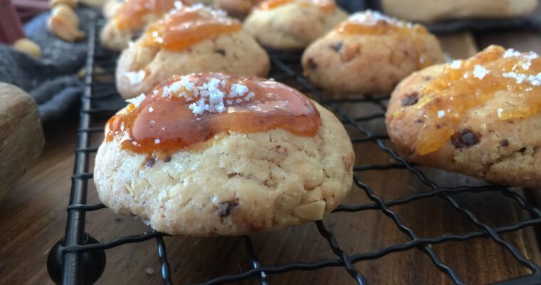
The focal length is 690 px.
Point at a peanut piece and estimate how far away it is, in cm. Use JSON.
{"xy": [64, 28], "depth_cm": 30.6}
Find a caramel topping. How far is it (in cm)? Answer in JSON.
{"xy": [210, 112], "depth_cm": 17.2}
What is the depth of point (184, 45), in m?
0.233
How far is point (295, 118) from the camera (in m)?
0.173
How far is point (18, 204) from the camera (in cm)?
20.2
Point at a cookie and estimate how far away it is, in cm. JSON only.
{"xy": [224, 157], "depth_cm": 16.4}
